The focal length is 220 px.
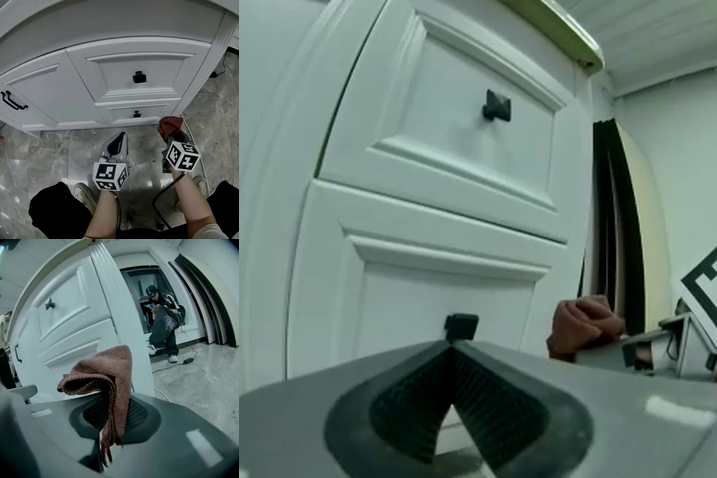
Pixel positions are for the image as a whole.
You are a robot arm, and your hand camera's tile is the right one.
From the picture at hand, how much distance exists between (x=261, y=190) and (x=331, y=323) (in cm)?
11.1

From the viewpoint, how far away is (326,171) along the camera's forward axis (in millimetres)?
133

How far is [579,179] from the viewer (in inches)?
12.23

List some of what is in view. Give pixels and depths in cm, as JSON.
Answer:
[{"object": "bottom drawer", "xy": [432, 278], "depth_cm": 18.8}]

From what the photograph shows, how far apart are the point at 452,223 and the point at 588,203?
9.35 inches

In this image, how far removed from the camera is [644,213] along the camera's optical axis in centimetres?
164.3

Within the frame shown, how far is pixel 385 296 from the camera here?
16.5cm

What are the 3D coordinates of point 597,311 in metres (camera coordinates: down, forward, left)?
(0.071, 0.205, -0.119)

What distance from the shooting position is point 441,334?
195 mm

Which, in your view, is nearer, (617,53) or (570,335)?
(570,335)

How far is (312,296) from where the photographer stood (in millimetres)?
129

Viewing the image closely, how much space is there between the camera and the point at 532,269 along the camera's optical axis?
0.254 meters

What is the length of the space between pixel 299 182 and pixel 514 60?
276 mm

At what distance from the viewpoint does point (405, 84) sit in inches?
6.43

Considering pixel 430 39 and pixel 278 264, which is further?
pixel 430 39

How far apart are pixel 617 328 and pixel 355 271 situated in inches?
8.72

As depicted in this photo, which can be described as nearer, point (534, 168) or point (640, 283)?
point (534, 168)

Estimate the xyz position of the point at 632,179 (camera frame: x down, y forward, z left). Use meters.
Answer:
(-0.465, 1.615, -1.281)
